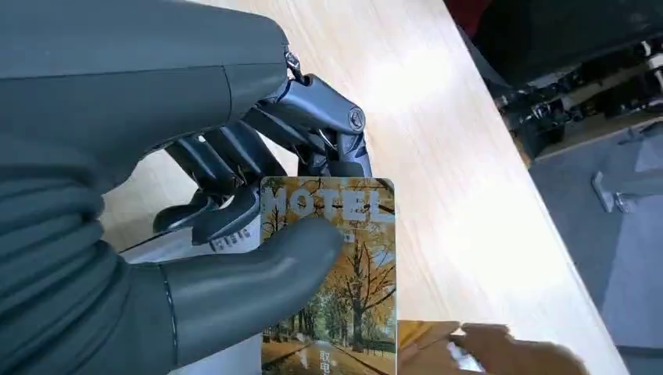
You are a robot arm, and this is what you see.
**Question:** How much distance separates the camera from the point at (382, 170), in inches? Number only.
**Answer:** 11.0

